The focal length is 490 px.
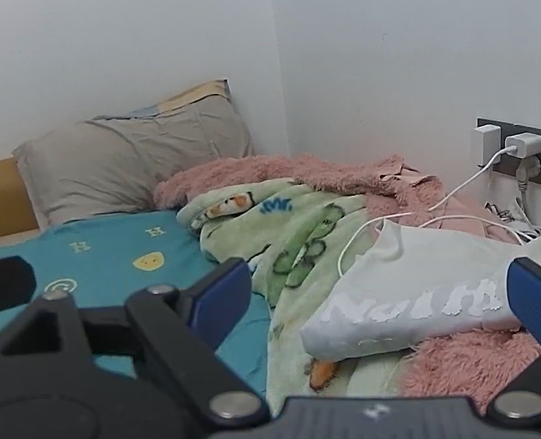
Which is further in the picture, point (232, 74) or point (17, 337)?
point (232, 74)

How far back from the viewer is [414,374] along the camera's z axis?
0.34m

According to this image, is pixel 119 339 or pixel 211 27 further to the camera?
pixel 211 27

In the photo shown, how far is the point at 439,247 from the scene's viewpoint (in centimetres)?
50.7

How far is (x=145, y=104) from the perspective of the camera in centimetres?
147.7

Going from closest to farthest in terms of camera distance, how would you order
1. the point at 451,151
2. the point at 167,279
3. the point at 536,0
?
the point at 536,0
the point at 451,151
the point at 167,279

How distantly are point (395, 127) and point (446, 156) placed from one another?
178mm

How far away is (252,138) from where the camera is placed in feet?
5.33

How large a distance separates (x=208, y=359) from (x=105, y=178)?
4.200 ft

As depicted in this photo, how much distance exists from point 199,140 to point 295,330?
0.90 m

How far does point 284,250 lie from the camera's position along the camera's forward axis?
2.491ft

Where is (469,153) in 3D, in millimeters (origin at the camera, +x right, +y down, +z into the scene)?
(343, -112, 792)

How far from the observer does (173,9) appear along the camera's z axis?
1.42 metres

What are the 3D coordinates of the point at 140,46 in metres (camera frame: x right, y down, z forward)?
(-0.423, -0.515, 1.422)

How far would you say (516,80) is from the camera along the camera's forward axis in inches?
25.13

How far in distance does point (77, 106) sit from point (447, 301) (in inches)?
53.12

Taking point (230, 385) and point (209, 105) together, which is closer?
point (230, 385)

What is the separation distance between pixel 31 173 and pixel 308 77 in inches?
33.54

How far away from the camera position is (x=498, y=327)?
32.9 centimetres

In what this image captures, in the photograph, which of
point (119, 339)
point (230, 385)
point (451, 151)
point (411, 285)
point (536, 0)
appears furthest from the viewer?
point (451, 151)

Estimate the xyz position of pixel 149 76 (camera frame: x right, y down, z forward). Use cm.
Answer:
(-39.4, -42.9, 145.8)

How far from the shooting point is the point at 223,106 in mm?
1449

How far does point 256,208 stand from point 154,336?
2.830 feet
